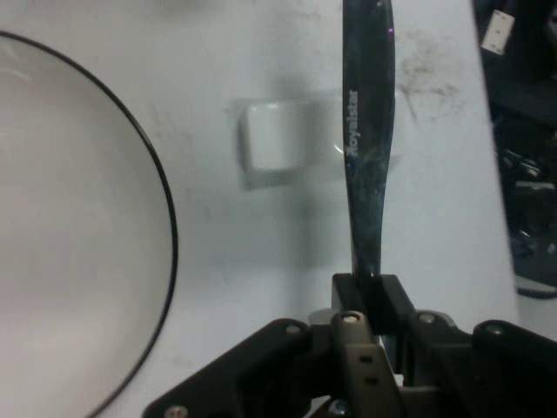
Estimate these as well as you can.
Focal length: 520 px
camera-to-pixel (8, 277) distance - 23.5 centimetres
measured distance pixel (68, 91) to pixel (8, 277) - 8.6 centimetres
straight-line distance pixel (43, 97) to pixel (11, 50) - 2.3 centimetres
